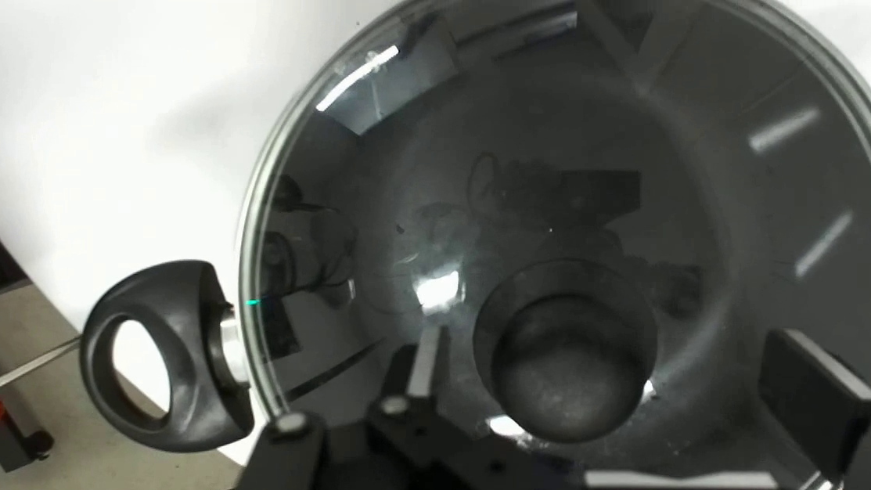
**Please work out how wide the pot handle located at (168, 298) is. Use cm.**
The pot handle located at (168, 298): about 5.7 cm.

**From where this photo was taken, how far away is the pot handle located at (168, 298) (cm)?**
About 23.3 cm.

